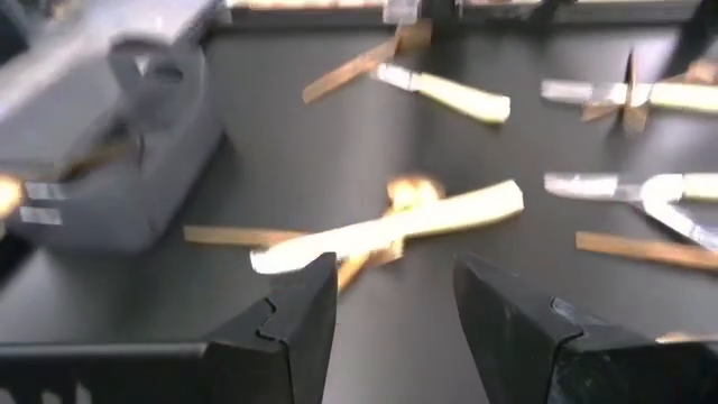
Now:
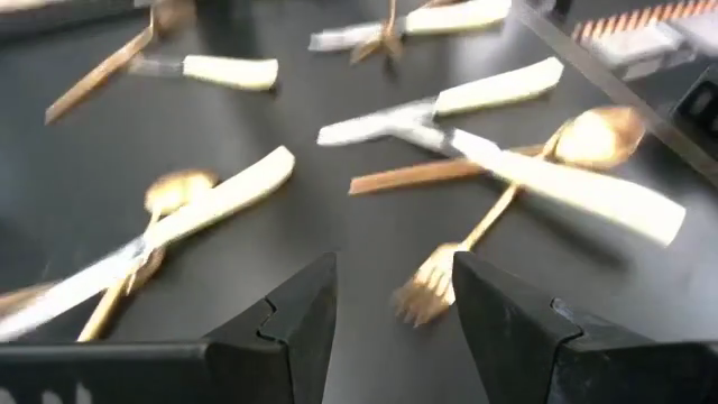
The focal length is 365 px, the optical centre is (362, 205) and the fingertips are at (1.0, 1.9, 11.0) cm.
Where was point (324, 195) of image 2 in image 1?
[548, 240]
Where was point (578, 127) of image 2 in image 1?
out of view
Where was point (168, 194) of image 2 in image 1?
[404, 192]
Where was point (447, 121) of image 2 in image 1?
[692, 206]
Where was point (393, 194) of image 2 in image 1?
[620, 261]
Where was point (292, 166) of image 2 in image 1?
[522, 203]
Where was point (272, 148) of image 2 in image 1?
[501, 179]
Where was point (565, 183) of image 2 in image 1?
out of view
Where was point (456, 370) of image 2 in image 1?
out of view
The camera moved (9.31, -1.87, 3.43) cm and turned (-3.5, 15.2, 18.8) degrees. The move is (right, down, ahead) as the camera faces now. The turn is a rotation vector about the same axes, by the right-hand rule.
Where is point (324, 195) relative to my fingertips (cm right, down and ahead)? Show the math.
Same point in image 1: (548, 240)
Lens distortion: small
Corrected for the turn = (548, 240) rotated by (3.5, -15.2, -18.8) degrees = (438, 174)
Disparity in x = 438 − 324 = 114 px
Pixels from centre = 438 − 362 = 76 px
Depth = (focal length × move right − pixels from centre × move ahead) ÷ disparity = (365 × 9.31 − 76 × 3.43) ÷ 114 = (3398.15 − 260.68) ÷ 114 = 3137.47 ÷ 114 = 27.5 cm
Right of the camera = (x − centre x) × depth ÷ focal length = (324 − 362) × 27.5 ÷ 365 = -2.9 cm
Down from the camera = (y − centre y) × depth ÷ focal length = (195 − 205) × 27.5 ÷ 365 = -0.8 cm
From the fingertips = (right, down, depth) − fingertips = (-2.9, -0.8, 27.5) − (1.0, 1.9, 11.0) = (-3.9, -2.7, 16.5) cm
Is that point where the fingertips would close? no
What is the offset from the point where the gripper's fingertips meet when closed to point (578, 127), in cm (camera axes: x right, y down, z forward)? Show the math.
Same point in image 1: out of view, so can't triangulate
Depth by eye ≈ 27.7 cm
Right of the camera ≈ 16.6 cm
Down from the camera ≈ -6.0 cm
From the fingertips = (right, down, depth) − fingertips = (16.6, -6.0, 27.7) − (1.0, 1.9, 11.0) = (15.6, -7.9, 16.7) cm
Is that point where the fingertips would close? no
